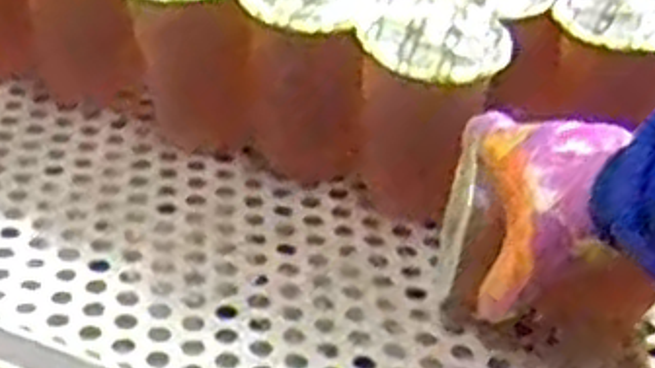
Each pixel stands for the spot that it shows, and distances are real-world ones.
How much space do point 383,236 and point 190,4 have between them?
0.610 ft

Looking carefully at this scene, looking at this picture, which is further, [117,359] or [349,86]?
[349,86]

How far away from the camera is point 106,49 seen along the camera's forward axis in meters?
0.845

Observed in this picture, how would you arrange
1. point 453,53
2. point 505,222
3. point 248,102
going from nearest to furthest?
point 505,222
point 453,53
point 248,102

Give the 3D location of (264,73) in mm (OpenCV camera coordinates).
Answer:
(-40, -69, 786)

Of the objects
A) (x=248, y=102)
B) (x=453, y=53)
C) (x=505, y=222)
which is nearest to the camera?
(x=505, y=222)

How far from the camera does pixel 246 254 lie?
752 millimetres

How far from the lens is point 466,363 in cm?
67.2

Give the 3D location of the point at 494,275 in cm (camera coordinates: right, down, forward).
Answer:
(8.9, 4.9, 67.0)

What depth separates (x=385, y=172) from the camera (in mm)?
789

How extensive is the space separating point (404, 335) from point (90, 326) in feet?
0.566

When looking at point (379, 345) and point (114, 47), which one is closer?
point (379, 345)

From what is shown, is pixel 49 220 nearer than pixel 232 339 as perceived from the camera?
No

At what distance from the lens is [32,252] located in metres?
0.736

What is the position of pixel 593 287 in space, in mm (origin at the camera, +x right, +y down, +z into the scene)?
(132, 51, 619)

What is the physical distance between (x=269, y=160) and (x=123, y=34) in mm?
127

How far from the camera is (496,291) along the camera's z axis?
2.188 ft

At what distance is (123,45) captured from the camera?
0.835 m

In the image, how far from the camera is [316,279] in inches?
29.05

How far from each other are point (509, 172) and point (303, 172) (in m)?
0.203

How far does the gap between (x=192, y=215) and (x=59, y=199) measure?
0.281 ft

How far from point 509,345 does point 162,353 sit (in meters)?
0.189

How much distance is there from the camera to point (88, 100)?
34.67 inches
